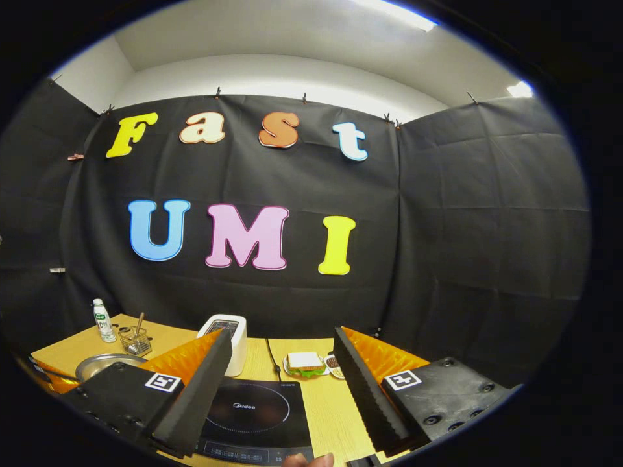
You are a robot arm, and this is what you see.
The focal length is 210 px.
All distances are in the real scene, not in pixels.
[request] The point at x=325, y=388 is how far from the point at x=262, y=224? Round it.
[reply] 79 cm
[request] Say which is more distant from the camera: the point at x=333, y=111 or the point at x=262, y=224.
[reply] the point at x=333, y=111
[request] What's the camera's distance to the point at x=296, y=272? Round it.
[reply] 96 cm
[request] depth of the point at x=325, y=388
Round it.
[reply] 43 cm
